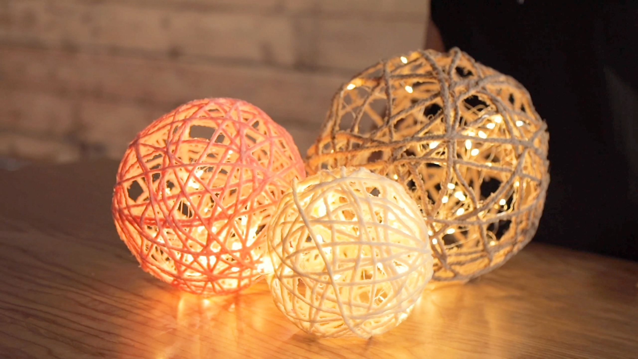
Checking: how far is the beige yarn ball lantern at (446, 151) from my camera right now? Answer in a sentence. Seen from the camera, the beige yarn ball lantern at (446, 151) lies at a depth of 84.6 centimeters.
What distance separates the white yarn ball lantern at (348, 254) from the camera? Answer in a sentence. The estimated depth of the white yarn ball lantern at (348, 254) from the camera is 83.7 centimeters.
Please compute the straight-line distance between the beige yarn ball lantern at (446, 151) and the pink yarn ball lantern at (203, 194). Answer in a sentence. The actual distance between the beige yarn ball lantern at (446, 151) and the pink yarn ball lantern at (203, 194) is close to 22.7 centimeters.
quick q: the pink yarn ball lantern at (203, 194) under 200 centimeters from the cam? Yep.
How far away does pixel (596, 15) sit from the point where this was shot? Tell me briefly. The z-distance from the camera to pixel (596, 15) is 104.5 centimeters.
